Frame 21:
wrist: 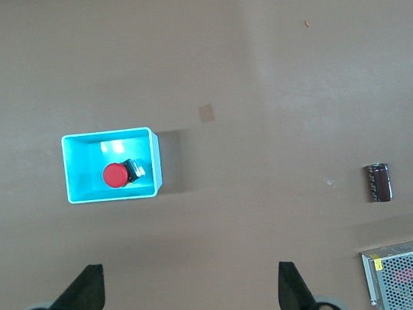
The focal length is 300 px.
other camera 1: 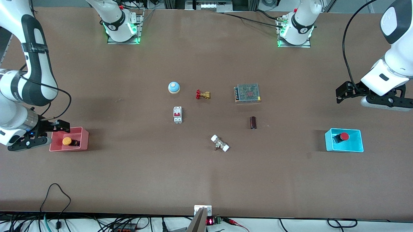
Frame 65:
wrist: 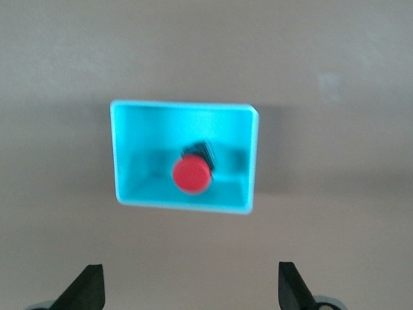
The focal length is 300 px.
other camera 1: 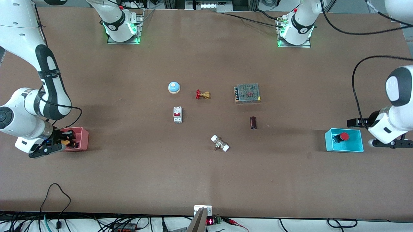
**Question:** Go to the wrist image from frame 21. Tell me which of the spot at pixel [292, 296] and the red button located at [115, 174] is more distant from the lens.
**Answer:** The red button located at [115, 174].

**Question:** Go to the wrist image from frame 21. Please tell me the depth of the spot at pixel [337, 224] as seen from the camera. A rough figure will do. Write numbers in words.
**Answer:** Twenty inches.

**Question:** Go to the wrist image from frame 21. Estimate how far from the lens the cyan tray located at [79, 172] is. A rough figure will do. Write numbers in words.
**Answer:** Twenty inches.

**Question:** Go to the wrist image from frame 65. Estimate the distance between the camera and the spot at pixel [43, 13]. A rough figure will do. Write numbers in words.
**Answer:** Fourteen inches.

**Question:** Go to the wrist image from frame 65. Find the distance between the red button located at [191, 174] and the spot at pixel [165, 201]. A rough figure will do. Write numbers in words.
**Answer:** Two inches.

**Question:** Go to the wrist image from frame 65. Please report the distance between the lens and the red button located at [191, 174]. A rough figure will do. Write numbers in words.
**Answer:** Twelve inches.

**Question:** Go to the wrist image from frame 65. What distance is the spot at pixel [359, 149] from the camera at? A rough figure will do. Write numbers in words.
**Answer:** Fourteen inches.

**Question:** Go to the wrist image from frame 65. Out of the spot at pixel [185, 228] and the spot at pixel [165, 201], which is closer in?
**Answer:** The spot at pixel [165, 201].

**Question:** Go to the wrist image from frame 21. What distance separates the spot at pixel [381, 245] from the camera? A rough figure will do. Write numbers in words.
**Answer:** Twenty inches.

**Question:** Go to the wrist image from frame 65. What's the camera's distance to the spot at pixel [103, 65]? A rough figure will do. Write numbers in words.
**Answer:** Fourteen inches.

